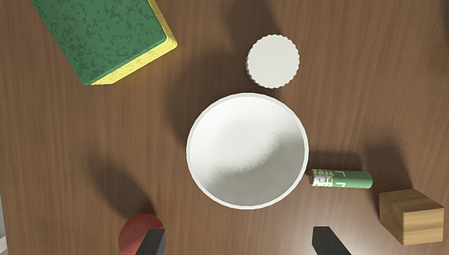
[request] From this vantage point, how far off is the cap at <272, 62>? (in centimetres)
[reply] Approx. 17.0 cm
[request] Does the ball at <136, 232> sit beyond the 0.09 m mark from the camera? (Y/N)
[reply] Y
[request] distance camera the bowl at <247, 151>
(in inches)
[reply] Approx. 8.0 in
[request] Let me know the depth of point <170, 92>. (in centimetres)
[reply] Approx. 19.8 cm
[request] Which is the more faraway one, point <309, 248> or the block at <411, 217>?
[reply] Point <309, 248>
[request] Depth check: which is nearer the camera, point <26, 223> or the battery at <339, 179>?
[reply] The battery at <339, 179>
